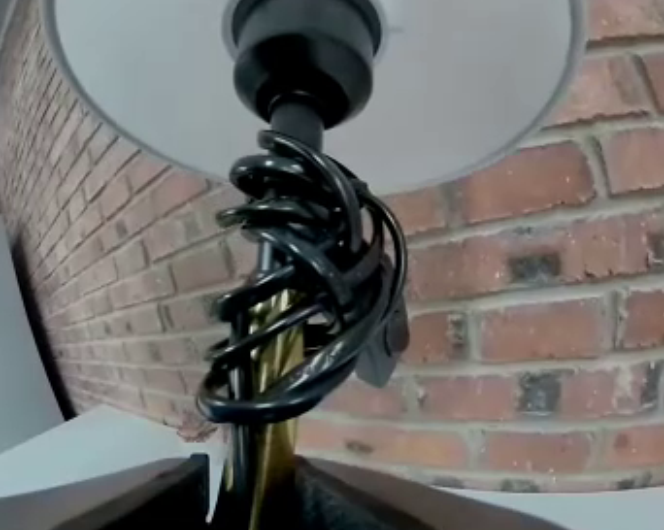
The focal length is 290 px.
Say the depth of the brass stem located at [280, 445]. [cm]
7.8 cm
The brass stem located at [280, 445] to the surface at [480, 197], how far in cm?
23.7 cm
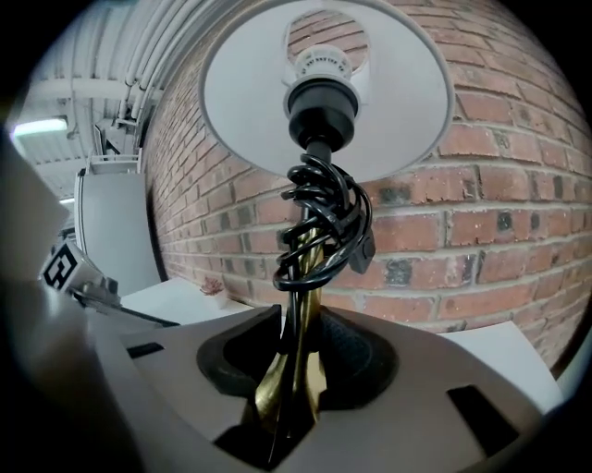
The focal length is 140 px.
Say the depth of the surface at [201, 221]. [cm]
39.3 cm
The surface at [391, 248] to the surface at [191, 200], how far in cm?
57.6 cm
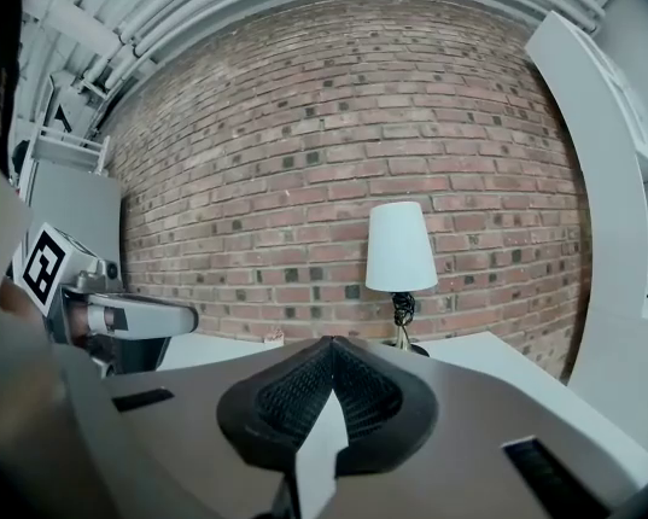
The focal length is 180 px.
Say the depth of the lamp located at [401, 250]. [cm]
33.0 cm
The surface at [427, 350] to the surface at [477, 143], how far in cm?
65.9 cm
